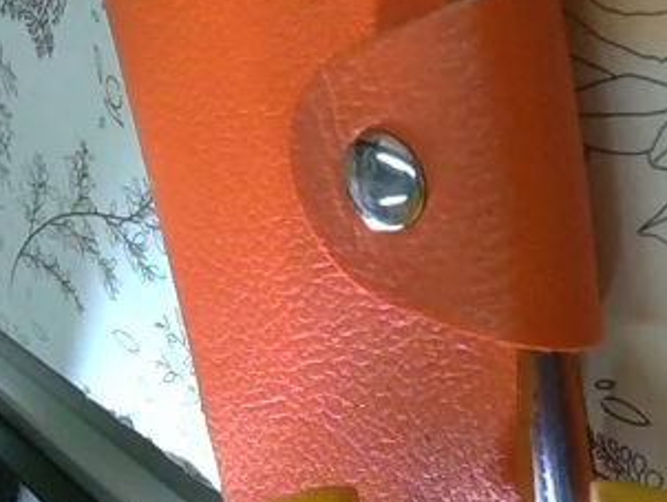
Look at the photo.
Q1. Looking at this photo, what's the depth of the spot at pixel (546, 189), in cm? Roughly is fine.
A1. Roughly 7 centimetres

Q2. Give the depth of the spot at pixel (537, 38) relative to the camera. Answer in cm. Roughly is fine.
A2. Roughly 7 centimetres

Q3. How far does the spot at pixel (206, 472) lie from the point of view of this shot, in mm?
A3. Roughly 184 millimetres

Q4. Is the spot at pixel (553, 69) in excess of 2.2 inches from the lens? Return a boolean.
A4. True

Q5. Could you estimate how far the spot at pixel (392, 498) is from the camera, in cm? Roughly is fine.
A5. Roughly 10 centimetres

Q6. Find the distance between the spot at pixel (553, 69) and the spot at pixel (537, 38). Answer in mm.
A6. Roughly 3 millimetres

